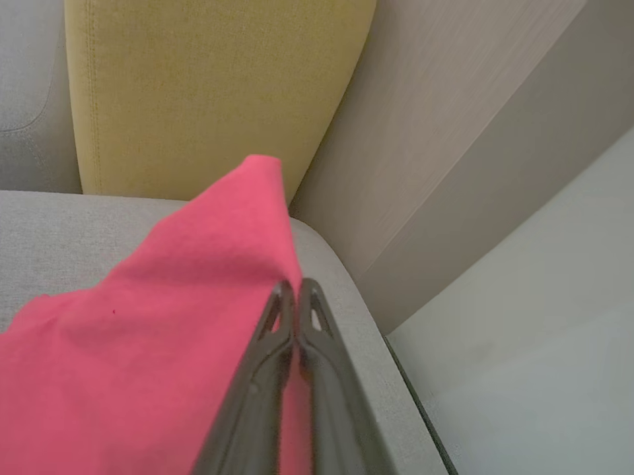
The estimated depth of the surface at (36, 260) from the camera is 229 millimeters.
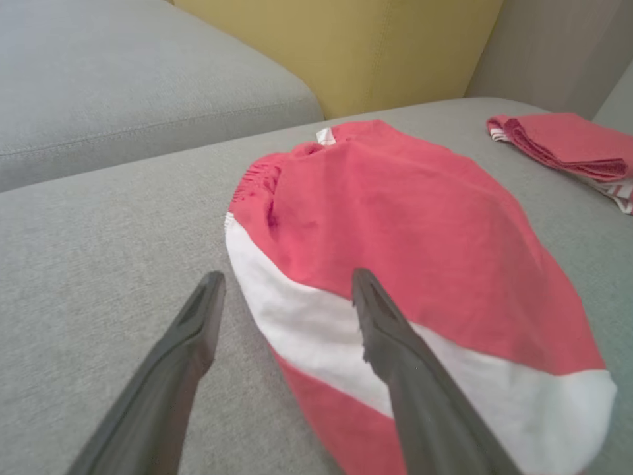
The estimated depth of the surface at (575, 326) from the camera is 172 millimeters.
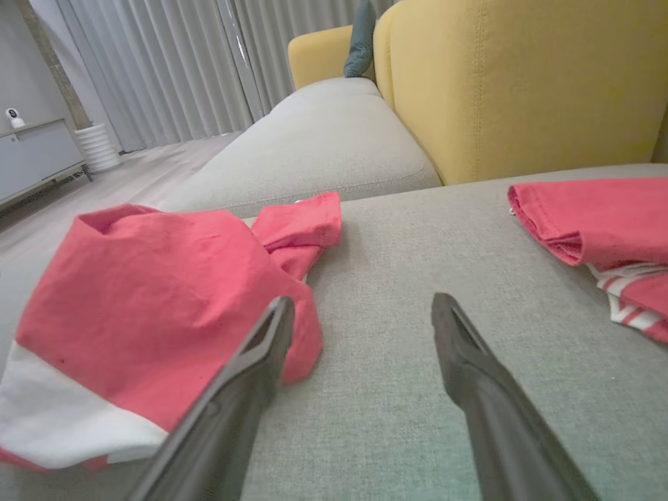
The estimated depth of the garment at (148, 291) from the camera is 186 millimeters.
